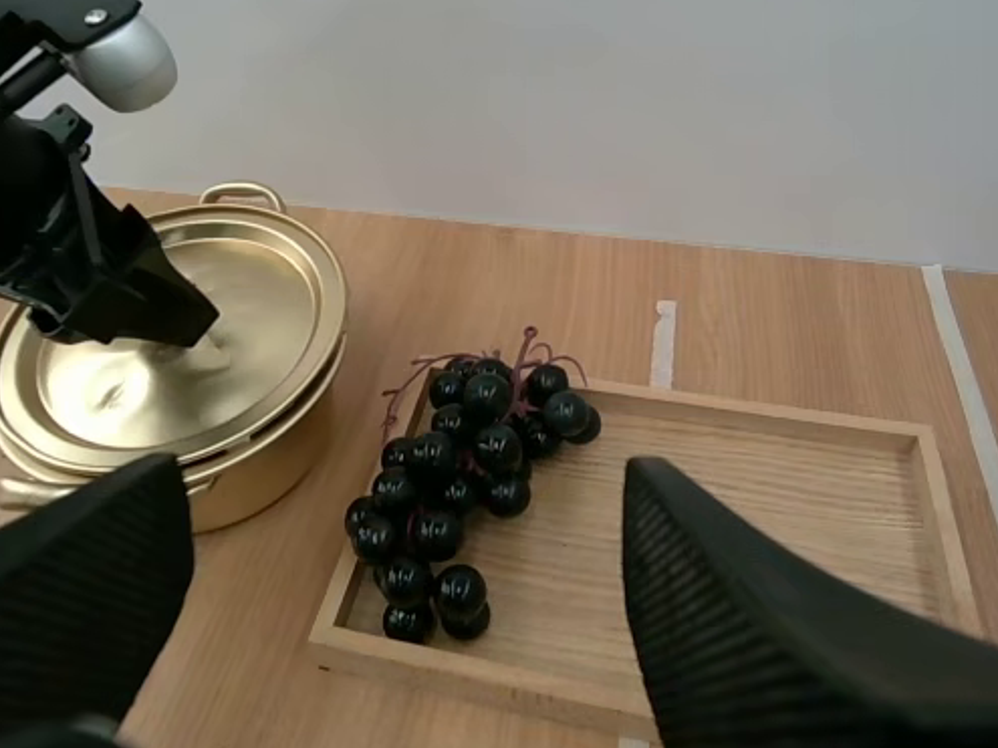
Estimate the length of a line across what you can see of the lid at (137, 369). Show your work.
True span ≈ 16.4 cm
Edges: (21, 447), (325, 244)
Span in the image = √((325 - 21)² + (447 - 244)²) = 366 px
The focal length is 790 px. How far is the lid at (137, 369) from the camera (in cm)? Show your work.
Distance = focal length · true span / span in the image = 790 · 16.4 / 366 = 35.4 cm
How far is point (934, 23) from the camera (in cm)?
39.3
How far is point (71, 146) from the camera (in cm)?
30.2
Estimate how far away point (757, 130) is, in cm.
45.4
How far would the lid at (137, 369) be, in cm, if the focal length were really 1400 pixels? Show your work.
Distance = focal length · true span / span in the image = 1400 · 16.4 / 366 = 62.7 cm
